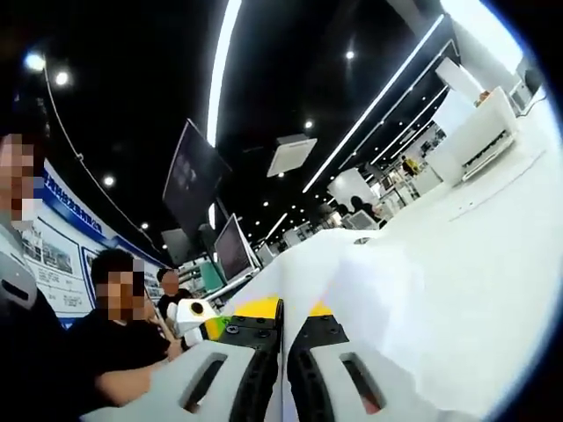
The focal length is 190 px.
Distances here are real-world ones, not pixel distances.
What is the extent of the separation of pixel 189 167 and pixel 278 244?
4.663 m

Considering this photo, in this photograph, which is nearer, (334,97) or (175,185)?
(175,185)

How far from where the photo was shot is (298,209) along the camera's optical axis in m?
5.401

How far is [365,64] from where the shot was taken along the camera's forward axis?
229.4 cm

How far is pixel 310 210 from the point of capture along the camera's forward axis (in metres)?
5.185

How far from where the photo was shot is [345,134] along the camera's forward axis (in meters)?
4.093

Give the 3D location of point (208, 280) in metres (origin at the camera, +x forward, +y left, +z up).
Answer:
(1.423, 0.631, -0.571)

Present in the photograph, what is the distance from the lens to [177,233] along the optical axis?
1.563 m

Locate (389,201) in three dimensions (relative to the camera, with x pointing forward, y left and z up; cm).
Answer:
(312.0, -205.0, 23.5)

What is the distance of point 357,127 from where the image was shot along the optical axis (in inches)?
152.77

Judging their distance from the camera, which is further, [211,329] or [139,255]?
[139,255]

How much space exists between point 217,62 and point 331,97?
2.371 metres

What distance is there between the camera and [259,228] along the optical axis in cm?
551.2

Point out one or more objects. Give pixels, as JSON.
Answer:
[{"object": "tabletop", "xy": [493, 255]}, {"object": "seated person", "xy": [110, 338]}]

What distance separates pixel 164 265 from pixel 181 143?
17.271 feet

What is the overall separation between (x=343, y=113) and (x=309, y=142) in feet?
3.709

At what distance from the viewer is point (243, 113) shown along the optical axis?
95.43 inches

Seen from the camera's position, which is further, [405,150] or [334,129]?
[405,150]
